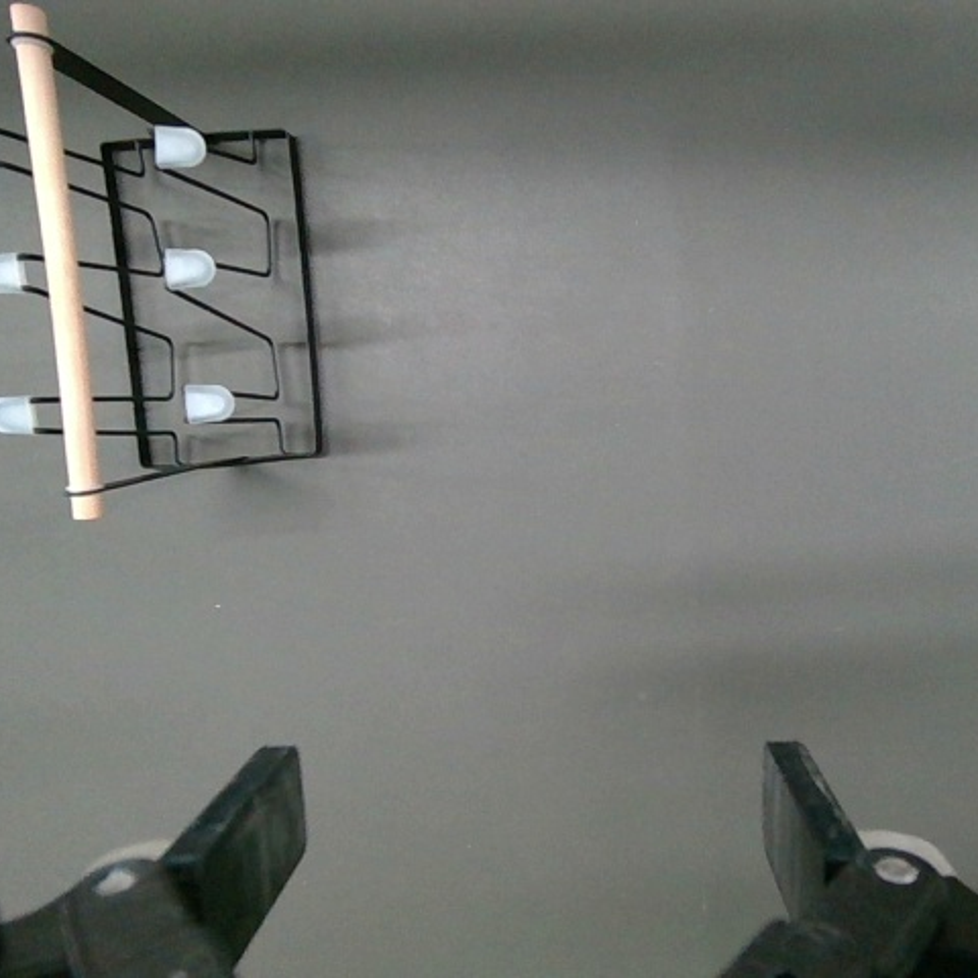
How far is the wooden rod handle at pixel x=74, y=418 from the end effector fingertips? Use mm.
362 mm

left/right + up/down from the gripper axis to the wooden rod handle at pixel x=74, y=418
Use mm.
left: 252 mm, up: 82 mm

